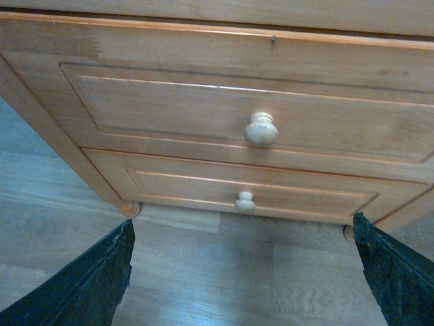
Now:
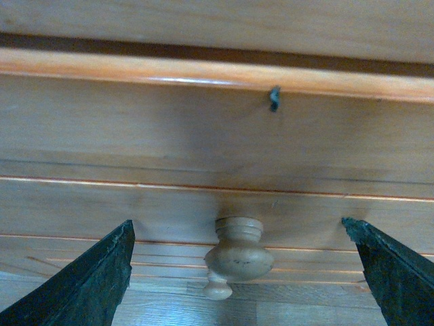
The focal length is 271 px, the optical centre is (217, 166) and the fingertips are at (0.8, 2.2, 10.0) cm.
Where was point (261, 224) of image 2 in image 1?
[272, 117]
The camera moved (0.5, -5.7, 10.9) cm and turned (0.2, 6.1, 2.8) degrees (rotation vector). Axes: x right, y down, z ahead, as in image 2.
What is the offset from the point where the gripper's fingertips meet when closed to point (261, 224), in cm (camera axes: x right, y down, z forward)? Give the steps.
In image 1: (272, 117)
Lens distortion: small
With the camera's turn undone = (272, 117) rotated by (-0.2, -6.1, -2.8) degrees = (240, 117)
Parallax in y = 117 - 224 = -107 px
Pixels from centre = 117 - 166 = -49 px
Depth = (focal length · move down - pixels from centre · move ahead) / parallax = (271 · (-5.7) - (-49) · 10.9) / (-107) = (-1544.7 - (-534.1)) / (-107) = -1010.6 / (-107) = 9.4 cm
Right of the camera = (x - centre x) · depth / focal length = (261 - 217) · 9.4 / 271 = 1.5 cm
Down from the camera = (y - centre y) · depth / focal length = (224 - 166) · 9.4 / 271 = 2.0 cm
From the fingertips = (right, down, depth) - fingertips = (1.5, 2.0, 9.4) - (0.8, 2.2, 10.0) = (0.7, -0.2, -0.6) cm
Between the fingers? yes
